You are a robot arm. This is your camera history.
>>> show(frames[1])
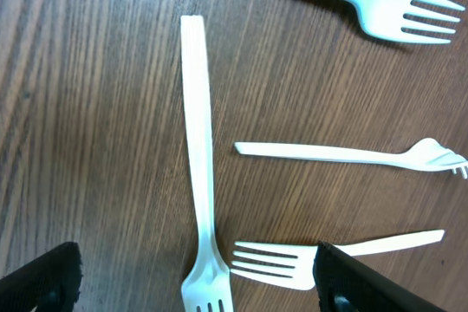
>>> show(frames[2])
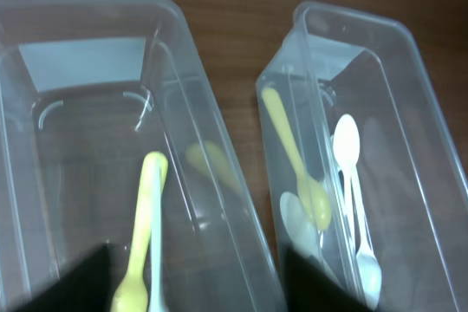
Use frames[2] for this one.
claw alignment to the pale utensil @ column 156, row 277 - Left: 3.4 cm; down: 11.7 cm
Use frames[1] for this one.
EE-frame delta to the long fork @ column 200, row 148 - Right: 0.2 cm; up: 1.9 cm; forward: 4.5 cm
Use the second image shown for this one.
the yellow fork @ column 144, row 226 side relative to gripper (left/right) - Left
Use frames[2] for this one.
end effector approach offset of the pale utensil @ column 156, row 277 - 9.1 cm
